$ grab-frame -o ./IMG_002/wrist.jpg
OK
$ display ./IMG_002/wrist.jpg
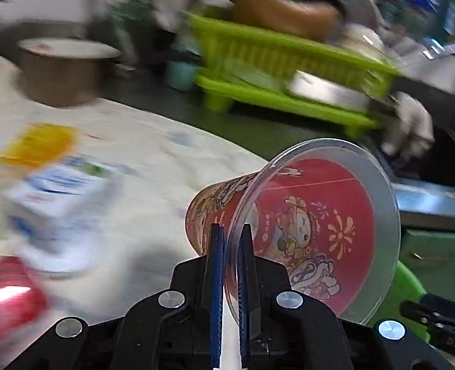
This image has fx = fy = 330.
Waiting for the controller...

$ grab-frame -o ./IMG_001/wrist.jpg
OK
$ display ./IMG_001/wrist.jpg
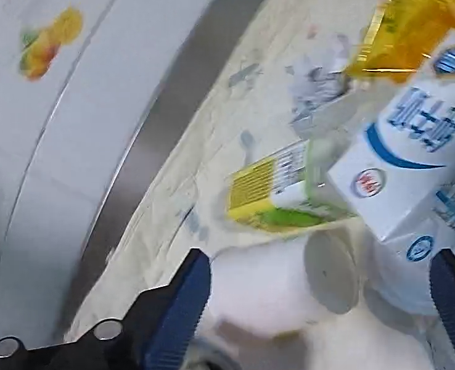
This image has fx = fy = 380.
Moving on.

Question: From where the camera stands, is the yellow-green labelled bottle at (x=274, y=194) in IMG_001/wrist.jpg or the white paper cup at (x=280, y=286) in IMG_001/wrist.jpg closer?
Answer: the white paper cup

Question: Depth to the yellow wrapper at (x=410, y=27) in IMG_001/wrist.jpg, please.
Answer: roughly 207 mm

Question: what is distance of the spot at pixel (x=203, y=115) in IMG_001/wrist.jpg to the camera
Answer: roughly 457 mm

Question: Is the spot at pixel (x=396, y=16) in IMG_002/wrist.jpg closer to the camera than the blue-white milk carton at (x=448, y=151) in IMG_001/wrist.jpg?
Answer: no

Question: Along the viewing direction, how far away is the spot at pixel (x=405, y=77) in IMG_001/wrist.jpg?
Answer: roughly 217 mm

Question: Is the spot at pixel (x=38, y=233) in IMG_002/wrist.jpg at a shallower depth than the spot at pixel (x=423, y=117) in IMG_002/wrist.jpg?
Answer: yes

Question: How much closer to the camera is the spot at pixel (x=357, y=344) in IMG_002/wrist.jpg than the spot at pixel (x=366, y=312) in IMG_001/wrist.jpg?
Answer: 137 mm

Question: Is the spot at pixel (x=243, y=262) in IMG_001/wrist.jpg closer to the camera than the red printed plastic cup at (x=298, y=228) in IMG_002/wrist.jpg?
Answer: no

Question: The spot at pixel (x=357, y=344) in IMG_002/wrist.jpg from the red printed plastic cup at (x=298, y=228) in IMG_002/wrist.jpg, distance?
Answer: roughly 101 mm

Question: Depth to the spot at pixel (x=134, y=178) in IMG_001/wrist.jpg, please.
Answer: roughly 466 mm

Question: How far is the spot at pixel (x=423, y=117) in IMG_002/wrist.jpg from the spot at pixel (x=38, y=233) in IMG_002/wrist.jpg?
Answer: roughly 654 mm

